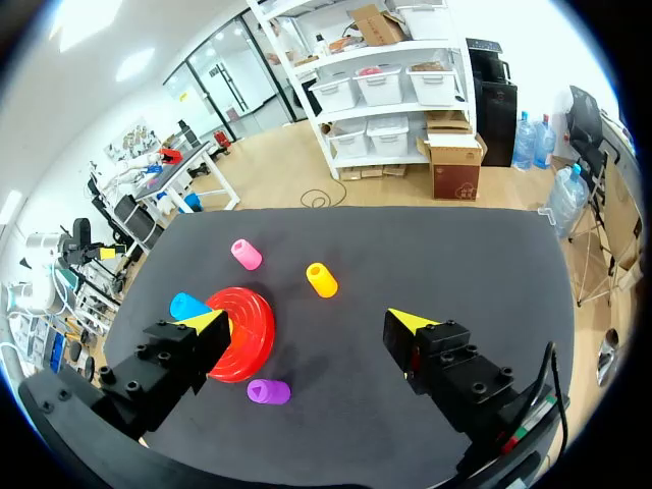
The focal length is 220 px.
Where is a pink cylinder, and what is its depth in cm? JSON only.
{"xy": [246, 254], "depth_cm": 39.0}
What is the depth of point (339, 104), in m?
1.317
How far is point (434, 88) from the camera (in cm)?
91.9
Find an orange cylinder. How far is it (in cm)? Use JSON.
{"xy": [318, 274], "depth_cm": 29.0}
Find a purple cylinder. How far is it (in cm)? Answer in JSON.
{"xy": [261, 391], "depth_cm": 20.2}
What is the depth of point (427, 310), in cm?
24.7
